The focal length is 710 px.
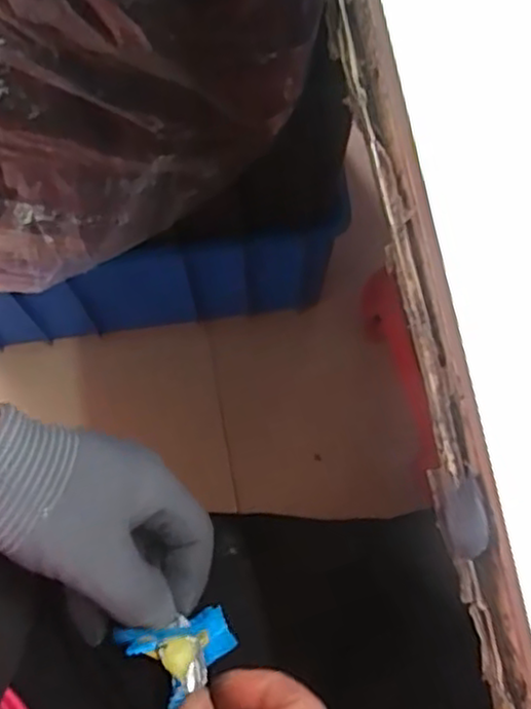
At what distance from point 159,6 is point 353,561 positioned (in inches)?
12.42

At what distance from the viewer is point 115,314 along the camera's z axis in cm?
93.2

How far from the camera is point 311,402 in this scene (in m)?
0.94

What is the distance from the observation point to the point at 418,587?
39.8cm

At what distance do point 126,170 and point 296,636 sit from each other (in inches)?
13.77

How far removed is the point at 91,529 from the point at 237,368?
27.66 inches

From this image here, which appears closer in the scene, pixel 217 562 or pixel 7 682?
pixel 7 682

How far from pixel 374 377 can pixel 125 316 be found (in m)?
0.34

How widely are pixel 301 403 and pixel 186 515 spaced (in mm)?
645

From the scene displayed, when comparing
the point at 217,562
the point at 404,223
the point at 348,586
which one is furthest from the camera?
the point at 348,586

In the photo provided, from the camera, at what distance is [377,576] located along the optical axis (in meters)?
0.40

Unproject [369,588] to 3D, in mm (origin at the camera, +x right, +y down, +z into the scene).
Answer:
(61, 136, 403)

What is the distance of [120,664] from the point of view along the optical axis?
30.9 cm

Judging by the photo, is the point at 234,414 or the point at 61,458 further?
the point at 234,414

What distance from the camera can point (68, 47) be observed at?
410 mm

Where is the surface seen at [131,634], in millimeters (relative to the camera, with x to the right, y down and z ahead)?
(-57, 120, 295)

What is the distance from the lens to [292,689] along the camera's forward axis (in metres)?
0.28

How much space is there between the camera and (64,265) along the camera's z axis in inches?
24.30

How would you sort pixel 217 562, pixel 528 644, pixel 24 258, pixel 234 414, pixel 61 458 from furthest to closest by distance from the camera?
pixel 234 414, pixel 24 258, pixel 217 562, pixel 61 458, pixel 528 644

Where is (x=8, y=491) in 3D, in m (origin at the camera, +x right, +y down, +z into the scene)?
(-0.095, 0.051, 0.259)

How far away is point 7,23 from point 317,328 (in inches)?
25.07

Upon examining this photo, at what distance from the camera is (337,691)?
382 millimetres

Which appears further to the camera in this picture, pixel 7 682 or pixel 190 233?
pixel 190 233
